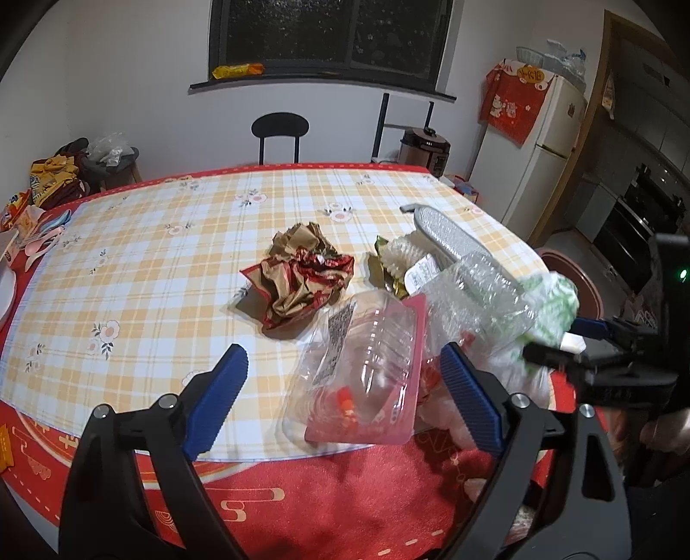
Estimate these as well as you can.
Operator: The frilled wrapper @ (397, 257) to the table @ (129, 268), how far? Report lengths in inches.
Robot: 17.0 inches.
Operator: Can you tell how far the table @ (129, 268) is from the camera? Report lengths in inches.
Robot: 13.3 inches.
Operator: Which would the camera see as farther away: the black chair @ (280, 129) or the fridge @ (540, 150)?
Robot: The fridge.
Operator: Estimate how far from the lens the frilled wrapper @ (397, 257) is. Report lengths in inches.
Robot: 13.3 inches.
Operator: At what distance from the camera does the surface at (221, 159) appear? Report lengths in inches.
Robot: 47.8 inches.
